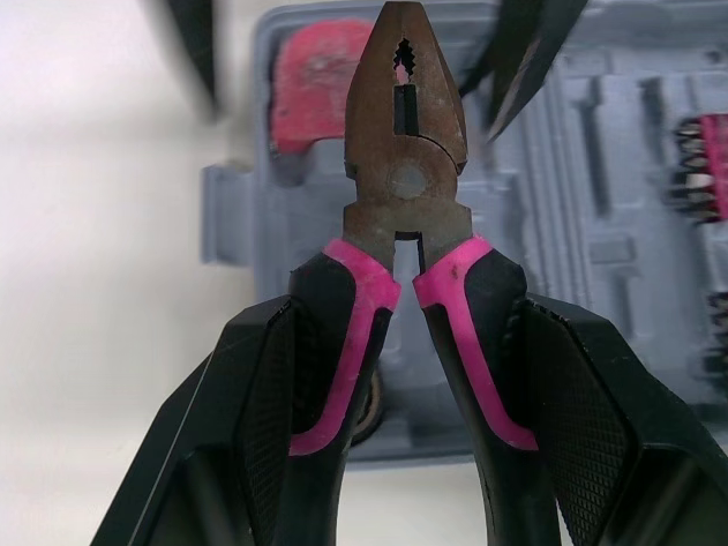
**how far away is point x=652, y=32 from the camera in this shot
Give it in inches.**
8.2

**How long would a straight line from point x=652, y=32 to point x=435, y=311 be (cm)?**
20.9

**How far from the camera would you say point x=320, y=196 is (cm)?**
20.0

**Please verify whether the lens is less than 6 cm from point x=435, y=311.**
nope

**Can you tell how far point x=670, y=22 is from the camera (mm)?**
208

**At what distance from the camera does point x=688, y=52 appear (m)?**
0.210

